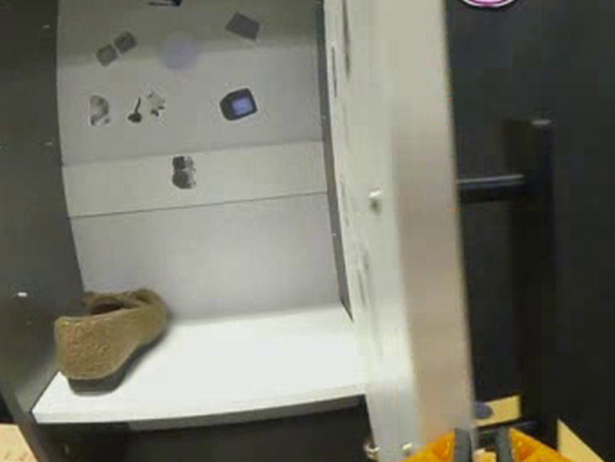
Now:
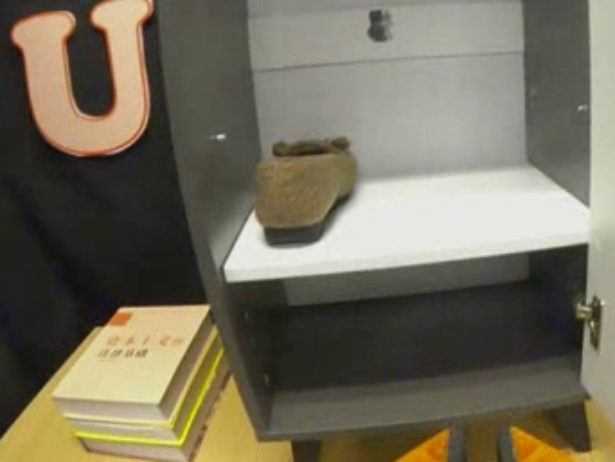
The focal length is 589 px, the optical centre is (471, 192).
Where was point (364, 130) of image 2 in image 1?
[174, 276]
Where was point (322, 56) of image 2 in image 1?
[131, 203]
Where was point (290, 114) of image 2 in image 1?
[105, 261]
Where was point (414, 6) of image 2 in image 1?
[216, 151]
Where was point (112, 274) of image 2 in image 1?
out of view
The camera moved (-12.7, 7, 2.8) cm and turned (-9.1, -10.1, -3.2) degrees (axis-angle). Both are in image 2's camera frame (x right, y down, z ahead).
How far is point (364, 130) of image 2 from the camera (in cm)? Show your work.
In image 1: (174, 276)
Lens distortion: too large to triangulate
Estimated depth: about 73.1 cm
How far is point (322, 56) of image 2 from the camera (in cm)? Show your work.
In image 1: (131, 203)
Lens distortion: too large to triangulate
Estimated depth: about 69.9 cm
